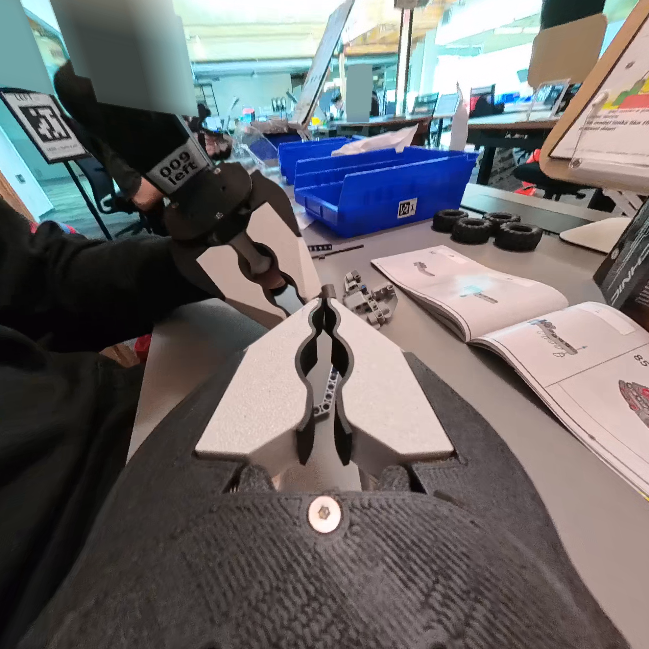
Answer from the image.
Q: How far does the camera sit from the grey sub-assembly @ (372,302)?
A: 29.9 centimeters.
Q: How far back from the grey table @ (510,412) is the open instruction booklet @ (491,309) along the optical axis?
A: 7.3 centimeters.
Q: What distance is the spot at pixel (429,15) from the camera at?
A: 473.6 centimeters.
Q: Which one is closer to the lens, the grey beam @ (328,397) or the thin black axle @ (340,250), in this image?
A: The grey beam.
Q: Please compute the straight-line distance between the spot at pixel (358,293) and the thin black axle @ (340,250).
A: 15.9 centimeters.
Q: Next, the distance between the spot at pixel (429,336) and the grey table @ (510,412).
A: 9.2 centimeters.
